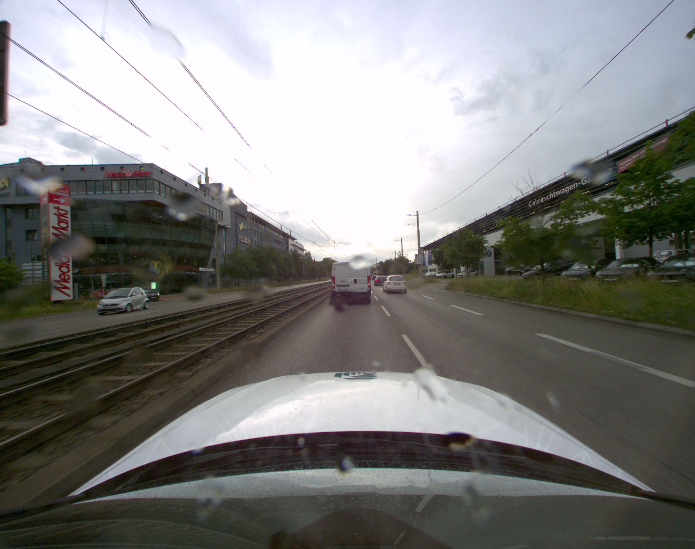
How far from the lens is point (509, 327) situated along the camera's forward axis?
716 cm

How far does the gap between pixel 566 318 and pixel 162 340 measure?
473 inches

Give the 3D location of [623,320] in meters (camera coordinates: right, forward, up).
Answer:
(7.93, 7.60, -1.37)

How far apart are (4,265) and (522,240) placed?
3841cm

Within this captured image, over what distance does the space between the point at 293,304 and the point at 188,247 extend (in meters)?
46.0

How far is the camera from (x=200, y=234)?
52.3m

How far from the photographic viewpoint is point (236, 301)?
17287 mm

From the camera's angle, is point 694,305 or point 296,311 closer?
point 694,305

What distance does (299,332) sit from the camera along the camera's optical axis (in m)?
7.01

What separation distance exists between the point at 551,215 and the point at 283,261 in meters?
59.7

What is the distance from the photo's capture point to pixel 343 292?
1272cm

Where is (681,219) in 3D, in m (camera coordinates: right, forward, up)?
(19.58, 15.44, 3.14)

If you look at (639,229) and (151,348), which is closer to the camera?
(151,348)

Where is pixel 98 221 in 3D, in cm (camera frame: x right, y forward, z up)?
(-3982, 4077, 800)

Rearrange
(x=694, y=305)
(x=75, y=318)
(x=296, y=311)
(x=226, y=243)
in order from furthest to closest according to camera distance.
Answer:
(x=226, y=243)
(x=75, y=318)
(x=296, y=311)
(x=694, y=305)

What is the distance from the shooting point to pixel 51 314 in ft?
55.7

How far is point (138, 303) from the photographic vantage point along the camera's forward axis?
1670 centimetres

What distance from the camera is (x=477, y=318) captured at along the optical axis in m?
8.81

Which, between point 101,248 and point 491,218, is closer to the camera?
point 101,248

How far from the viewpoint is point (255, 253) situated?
59618 millimetres

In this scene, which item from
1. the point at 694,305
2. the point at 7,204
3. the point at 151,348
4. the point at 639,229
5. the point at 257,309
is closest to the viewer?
the point at 151,348

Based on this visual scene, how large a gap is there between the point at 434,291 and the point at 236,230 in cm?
6516

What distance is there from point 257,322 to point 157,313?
7.60 meters
